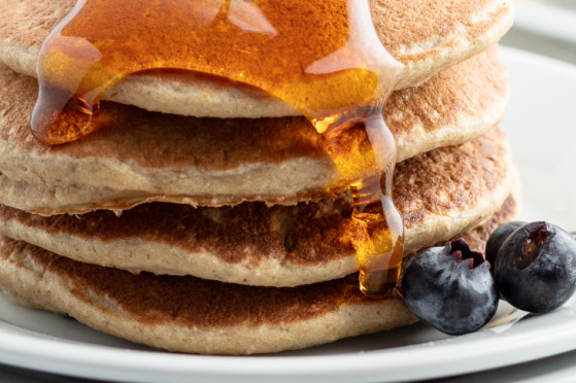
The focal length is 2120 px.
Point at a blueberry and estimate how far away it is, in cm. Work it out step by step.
Position in the image: (451, 287)
Edges: (409, 263), (493, 313)
Apparent span = √((493 - 409)² + (313 - 263)²) = 98 px
Real span ≈ 1.7 cm
Distance = focal length · real span / apparent span = 2120 · 1.7 / 98 = 36.8 cm
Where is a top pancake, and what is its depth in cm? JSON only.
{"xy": [393, 3], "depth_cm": 38.1}
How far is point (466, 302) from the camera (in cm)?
35.8
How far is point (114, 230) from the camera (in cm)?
37.1
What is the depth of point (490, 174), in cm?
39.2
